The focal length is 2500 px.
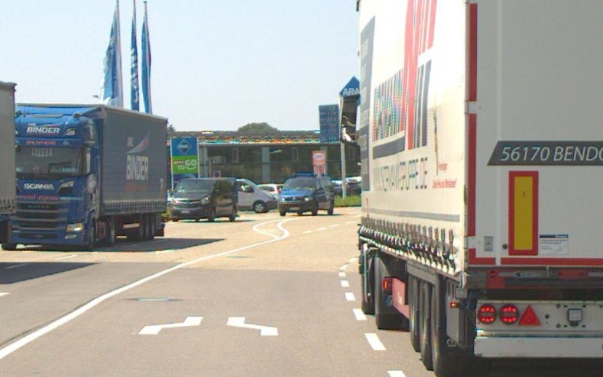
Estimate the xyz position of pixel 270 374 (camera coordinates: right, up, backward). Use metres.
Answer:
(-0.26, -1.53, -20.68)

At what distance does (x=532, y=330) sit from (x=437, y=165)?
13.1ft

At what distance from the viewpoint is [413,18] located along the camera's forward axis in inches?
944

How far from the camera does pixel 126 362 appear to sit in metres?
22.1

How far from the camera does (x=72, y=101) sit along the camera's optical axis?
2764 inches

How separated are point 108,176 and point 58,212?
1.66 m

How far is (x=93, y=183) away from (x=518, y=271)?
51661mm

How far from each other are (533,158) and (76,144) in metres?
51.8

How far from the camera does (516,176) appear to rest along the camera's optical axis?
16267mm

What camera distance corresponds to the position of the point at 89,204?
221ft

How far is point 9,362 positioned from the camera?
21.9m

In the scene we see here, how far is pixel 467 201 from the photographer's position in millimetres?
16990

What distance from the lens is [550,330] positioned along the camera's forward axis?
54.4ft

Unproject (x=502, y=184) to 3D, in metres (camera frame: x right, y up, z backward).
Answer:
(1.30, 0.03, -16.32)

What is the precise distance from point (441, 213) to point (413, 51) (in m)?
4.14

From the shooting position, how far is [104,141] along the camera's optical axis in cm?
6753

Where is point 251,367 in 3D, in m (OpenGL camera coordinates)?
(-0.43, -1.54, -21.67)
